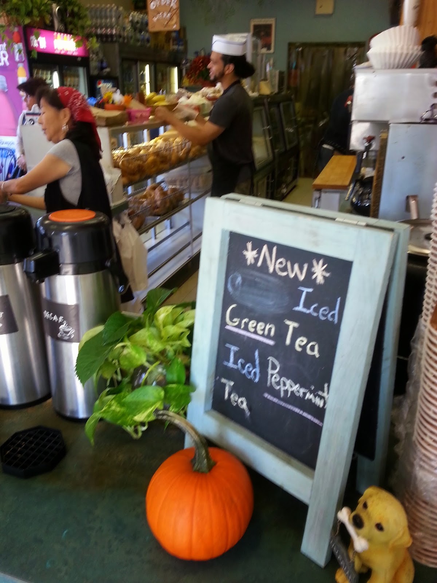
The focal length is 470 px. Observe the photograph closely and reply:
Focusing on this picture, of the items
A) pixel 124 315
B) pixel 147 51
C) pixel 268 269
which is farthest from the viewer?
pixel 147 51

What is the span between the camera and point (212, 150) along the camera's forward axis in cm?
381

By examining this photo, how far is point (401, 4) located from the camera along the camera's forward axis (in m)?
4.39

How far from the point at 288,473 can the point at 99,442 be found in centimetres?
44

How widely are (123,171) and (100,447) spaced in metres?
2.67

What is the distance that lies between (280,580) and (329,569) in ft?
0.27

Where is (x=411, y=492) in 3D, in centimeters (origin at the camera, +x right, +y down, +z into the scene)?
(31, 32, 74)

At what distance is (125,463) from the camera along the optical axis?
3.16ft

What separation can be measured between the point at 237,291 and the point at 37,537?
0.54 metres

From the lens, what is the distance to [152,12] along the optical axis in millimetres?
4297

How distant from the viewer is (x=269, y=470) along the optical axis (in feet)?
2.71

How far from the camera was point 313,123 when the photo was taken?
30.0 ft

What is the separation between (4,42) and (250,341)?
426 cm

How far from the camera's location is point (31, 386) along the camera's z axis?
112 cm

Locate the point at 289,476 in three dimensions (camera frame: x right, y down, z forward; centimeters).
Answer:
(12, 31, 79)

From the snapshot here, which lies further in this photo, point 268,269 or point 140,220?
point 140,220

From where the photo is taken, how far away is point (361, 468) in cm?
86

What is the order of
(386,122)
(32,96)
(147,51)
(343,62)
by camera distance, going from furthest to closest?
(343,62), (147,51), (32,96), (386,122)

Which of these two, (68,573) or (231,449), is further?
(231,449)

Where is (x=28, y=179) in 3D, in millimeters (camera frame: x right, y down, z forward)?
(-982, -582, 2428)

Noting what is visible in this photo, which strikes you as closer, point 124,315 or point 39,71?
point 124,315

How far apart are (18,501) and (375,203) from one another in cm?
177

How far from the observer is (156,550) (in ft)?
2.56
